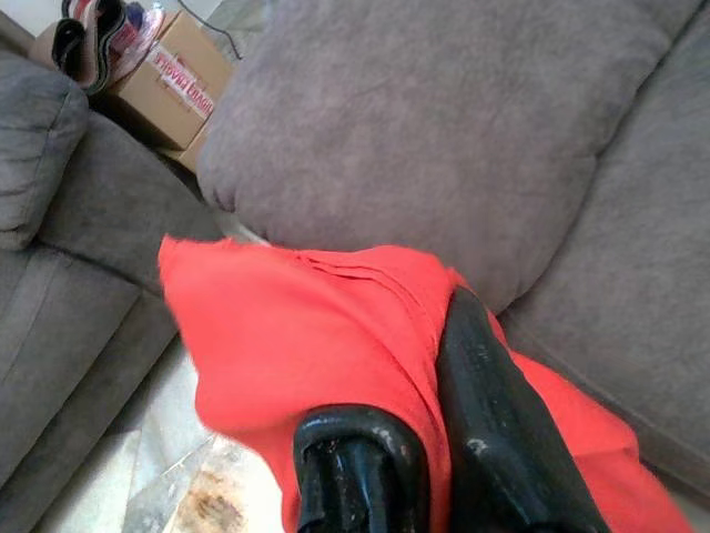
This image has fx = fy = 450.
Input: is the camera less than 700 mm away from point (666,102)
(yes/no)
Output: yes
Input: Find out if point (519,311) is farther than 200 mm from the camera
(yes/no)
Output: yes
Input: I need the actual distance from point (430,192) to point (526,51), not the on-screen one. Measure in millimeters. Tell me briefly.
Output: ~105 mm
Input: Please determine whether point (44,203) is closer to the camera than point (526,51). (yes/no)
Output: no
